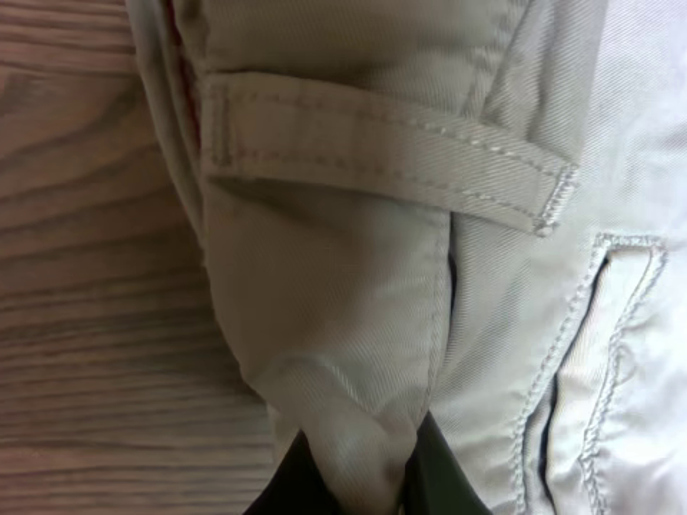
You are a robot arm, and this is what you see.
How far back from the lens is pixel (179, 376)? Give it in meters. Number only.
0.163
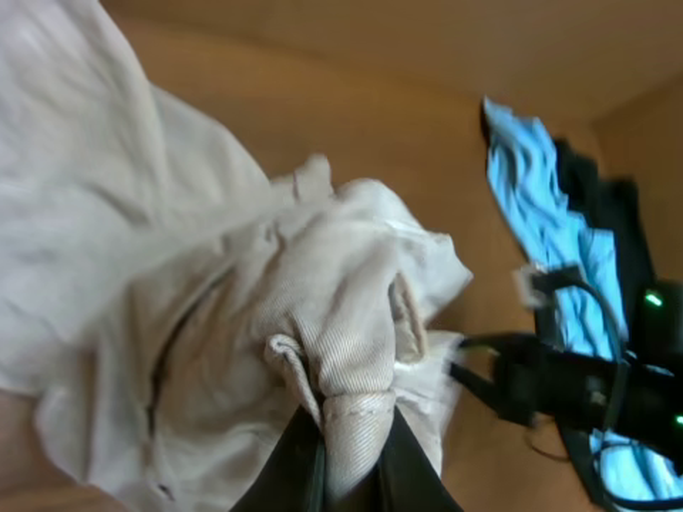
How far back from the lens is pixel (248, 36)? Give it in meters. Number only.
0.471
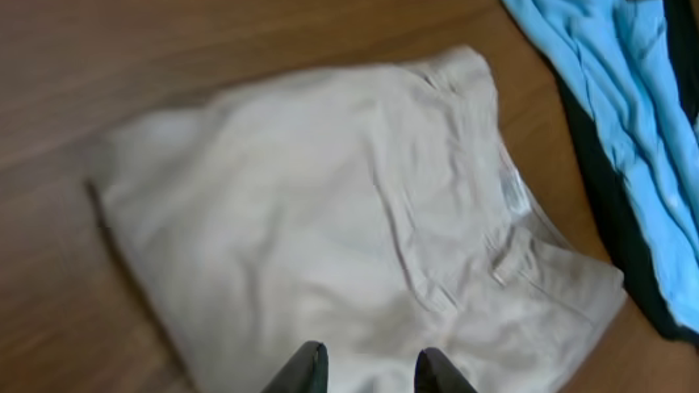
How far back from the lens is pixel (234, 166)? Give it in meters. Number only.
0.175
